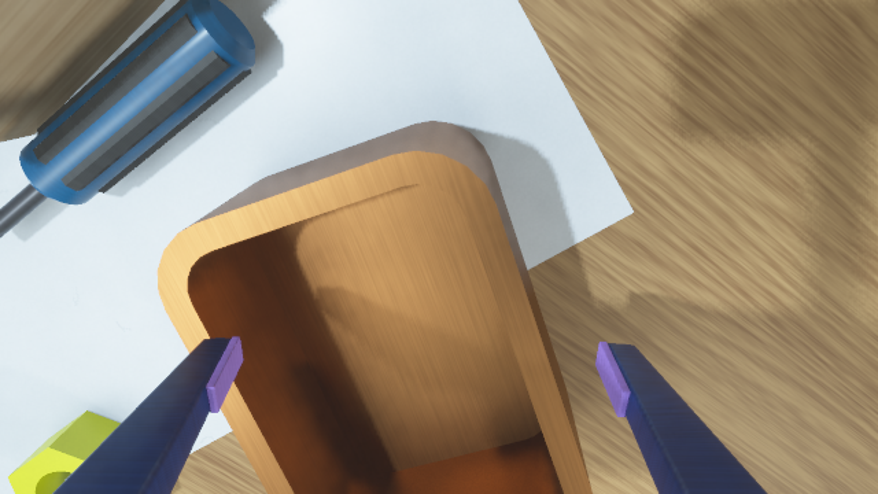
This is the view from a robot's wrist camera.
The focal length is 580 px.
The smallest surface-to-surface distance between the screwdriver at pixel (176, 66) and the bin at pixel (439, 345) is 2.3 centimetres.
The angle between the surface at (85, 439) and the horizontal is 90 degrees.
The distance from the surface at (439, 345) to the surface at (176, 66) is 10.8 centimetres.
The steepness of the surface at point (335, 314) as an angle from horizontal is 0 degrees.
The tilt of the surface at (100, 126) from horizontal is 5 degrees.
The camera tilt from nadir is 20 degrees.
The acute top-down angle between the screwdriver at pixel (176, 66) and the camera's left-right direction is 35 degrees.
